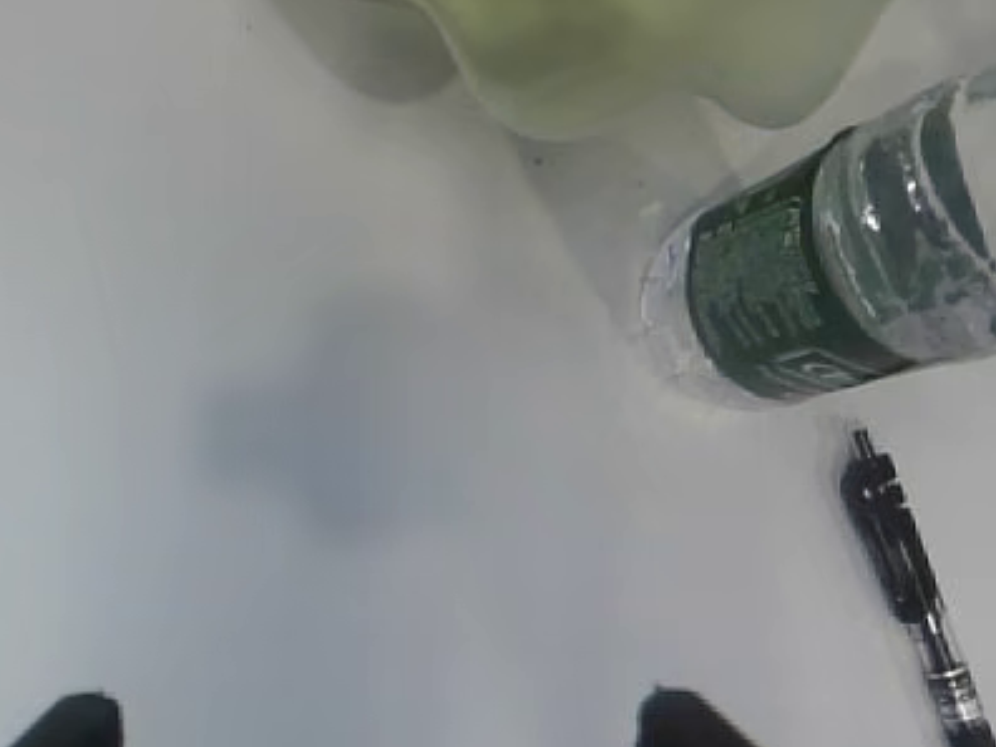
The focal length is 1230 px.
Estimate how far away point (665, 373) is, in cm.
35.3
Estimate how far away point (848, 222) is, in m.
0.275
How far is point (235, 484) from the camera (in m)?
0.312
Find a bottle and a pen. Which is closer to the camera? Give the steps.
Bottle: pixel (964, 227), depth ≈ 25.4 cm
Pen: pixel (874, 496), depth ≈ 36.6 cm
Compare the depths: 25.4 < 36.6
Closer to the camera: bottle
